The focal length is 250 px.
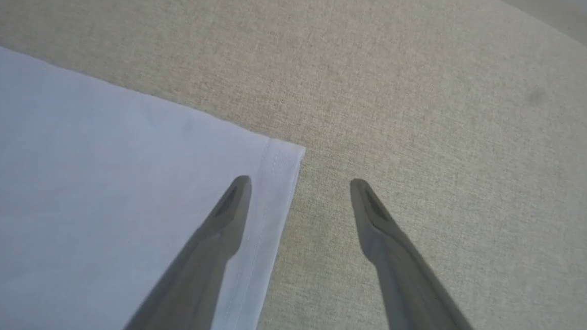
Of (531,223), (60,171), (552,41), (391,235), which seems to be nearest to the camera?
(391,235)

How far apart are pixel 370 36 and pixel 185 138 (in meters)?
0.14

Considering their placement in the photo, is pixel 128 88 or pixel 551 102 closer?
pixel 128 88

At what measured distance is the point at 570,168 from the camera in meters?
0.19

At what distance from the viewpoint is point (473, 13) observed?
201 mm

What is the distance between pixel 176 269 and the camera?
2.43 inches

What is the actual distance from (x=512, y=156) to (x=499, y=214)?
1.76 inches

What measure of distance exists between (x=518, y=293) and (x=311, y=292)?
14.9 cm

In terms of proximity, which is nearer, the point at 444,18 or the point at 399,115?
the point at 399,115

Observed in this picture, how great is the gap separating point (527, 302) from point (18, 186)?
334 millimetres

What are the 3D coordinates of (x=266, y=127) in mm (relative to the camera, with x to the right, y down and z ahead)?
(-16, -23, 156)

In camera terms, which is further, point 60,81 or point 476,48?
point 476,48

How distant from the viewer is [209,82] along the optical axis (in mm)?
156

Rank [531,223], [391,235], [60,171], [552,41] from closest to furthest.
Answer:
[391,235], [60,171], [531,223], [552,41]

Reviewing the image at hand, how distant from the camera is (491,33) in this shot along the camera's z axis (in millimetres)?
199

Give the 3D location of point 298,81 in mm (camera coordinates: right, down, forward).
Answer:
(4, -55, 164)

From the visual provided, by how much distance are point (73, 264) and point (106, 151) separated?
6.5cm

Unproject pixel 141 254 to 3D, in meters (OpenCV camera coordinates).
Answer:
(-0.085, 0.051, 0.140)

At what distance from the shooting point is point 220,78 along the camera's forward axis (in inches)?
6.18

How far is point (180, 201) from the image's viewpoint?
145 millimetres

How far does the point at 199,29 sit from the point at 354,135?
4.81 inches

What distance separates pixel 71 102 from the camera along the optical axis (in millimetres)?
142

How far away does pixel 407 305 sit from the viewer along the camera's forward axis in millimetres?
62
